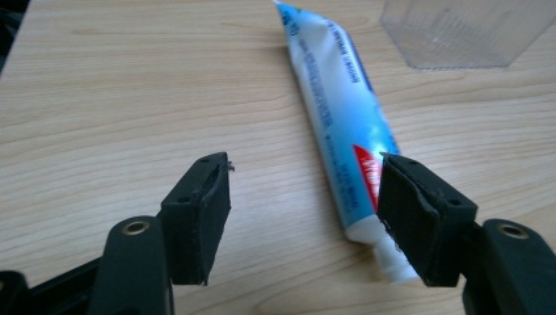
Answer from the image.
Q: What's the camera depth reading for pixel (370, 87), in cm?
A: 15.8
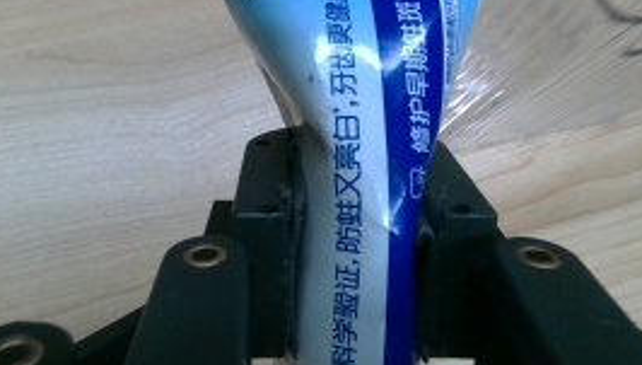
Q: What's the camera depth reading for pixel (623, 216), in cm?
A: 23.4
